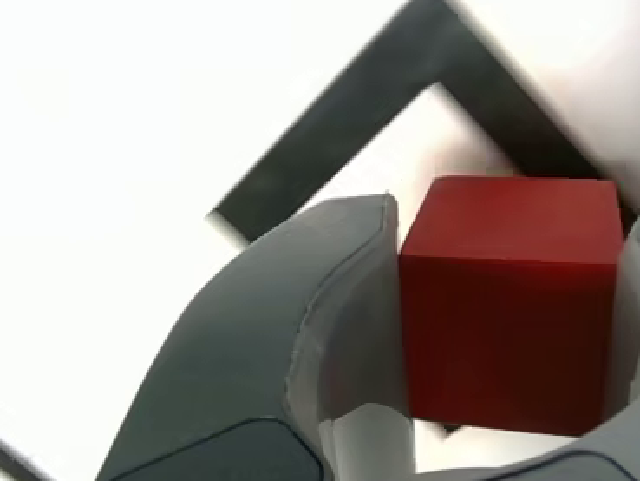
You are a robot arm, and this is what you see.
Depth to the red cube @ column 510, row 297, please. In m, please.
The camera is 0.111 meters from the red cube @ column 510, row 297.
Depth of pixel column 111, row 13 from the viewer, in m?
Pixel column 111, row 13 sits about 0.193 meters away.
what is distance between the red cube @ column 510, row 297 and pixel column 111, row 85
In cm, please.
I'd say 14.1 centimeters.
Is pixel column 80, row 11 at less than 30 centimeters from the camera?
Yep.
